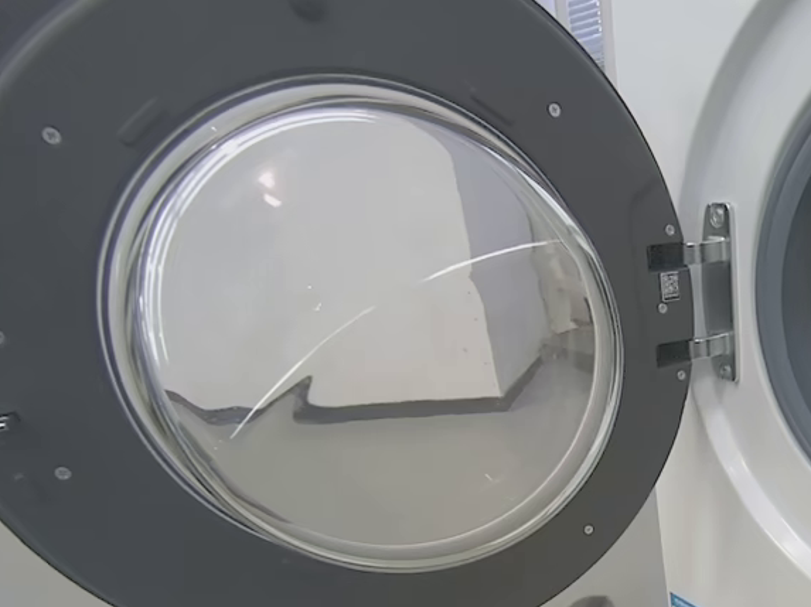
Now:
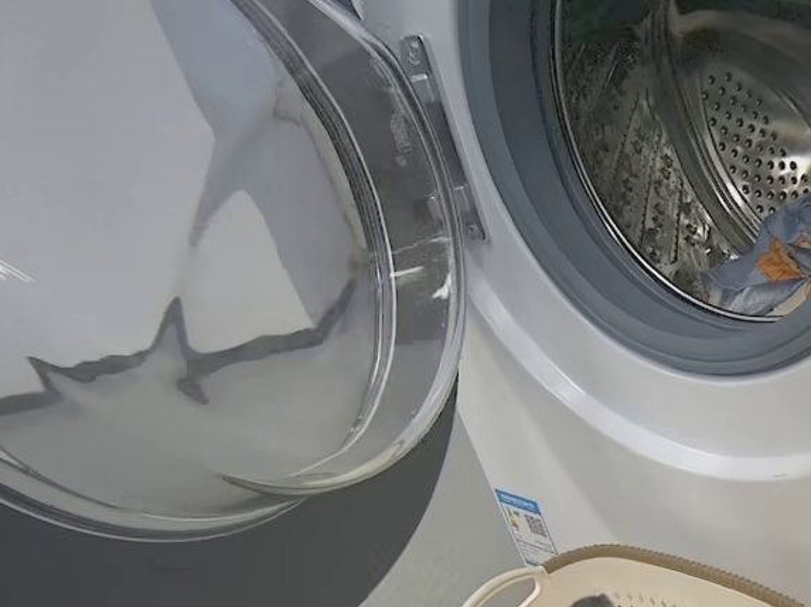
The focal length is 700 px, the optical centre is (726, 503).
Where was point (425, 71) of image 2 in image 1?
[723, 234]
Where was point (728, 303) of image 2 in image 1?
out of view
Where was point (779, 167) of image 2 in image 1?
out of view
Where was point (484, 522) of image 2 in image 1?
out of view
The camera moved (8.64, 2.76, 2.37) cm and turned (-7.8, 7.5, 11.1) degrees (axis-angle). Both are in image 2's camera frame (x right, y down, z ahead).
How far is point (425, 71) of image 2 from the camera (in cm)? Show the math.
In image 1: (723, 234)
Lens distortion: too large to triangulate
Depth ≈ 46.0 cm
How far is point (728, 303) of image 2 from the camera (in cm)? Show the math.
In image 1: out of view, so can't triangulate
Depth ≈ 58.9 cm
